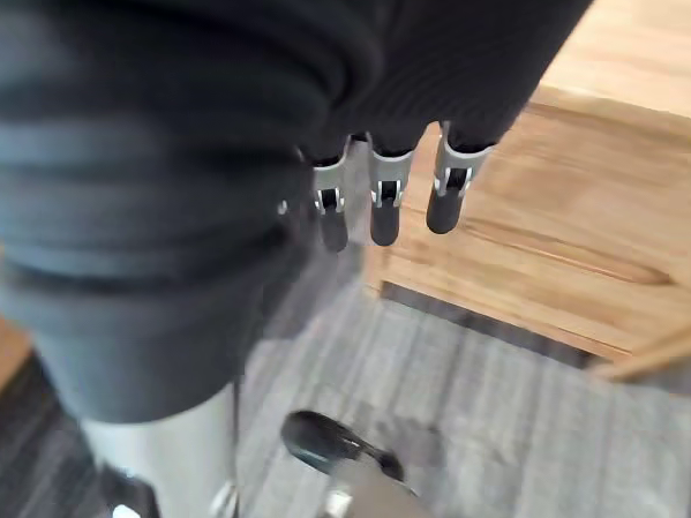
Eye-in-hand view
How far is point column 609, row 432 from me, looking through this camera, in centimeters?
about 64.1 centimeters

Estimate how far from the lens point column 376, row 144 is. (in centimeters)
about 13.9 centimeters

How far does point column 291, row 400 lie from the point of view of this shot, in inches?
about 26.5 inches

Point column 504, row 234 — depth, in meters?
about 0.473 meters

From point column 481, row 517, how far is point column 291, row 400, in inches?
about 14.5 inches

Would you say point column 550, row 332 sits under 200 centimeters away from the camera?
yes

